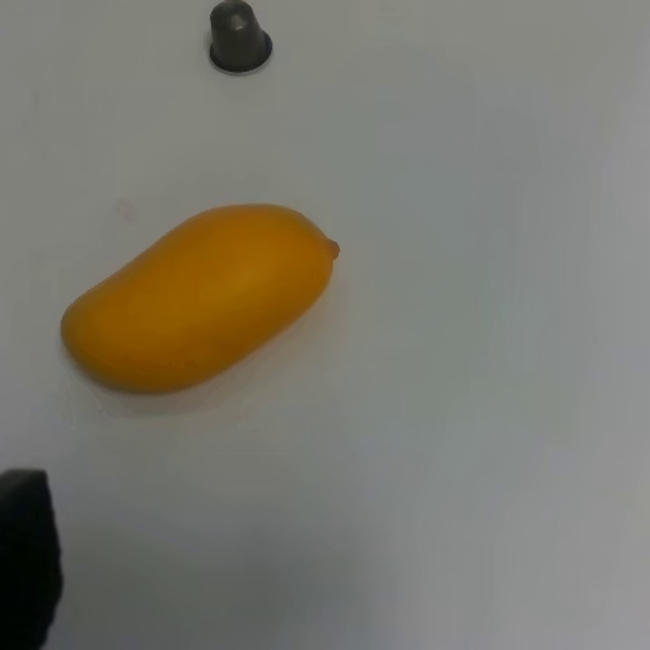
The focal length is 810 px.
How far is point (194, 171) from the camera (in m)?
0.43
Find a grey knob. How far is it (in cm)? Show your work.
Position in the image: (240, 34)
Edges: (211, 37), (268, 37)
Size in the image = 268 - 211 = 57 px
Actual size ≈ 3.2 cm
Depth = focal length × actual size / size in the image = 810 × 3.2 / 57 = 45.5 cm
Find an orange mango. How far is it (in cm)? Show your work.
Position in the image: (198, 298)
Edges: (92, 377), (310, 220)
Size in the image = √((310 - 92)² + (377 - 220)²) = 269 px
Actual size ≈ 11.7 cm
Depth = focal length × actual size / size in the image = 810 × 11.7 / 269 = 35.2 cm
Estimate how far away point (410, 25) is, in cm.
47.5
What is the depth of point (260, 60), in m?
0.46
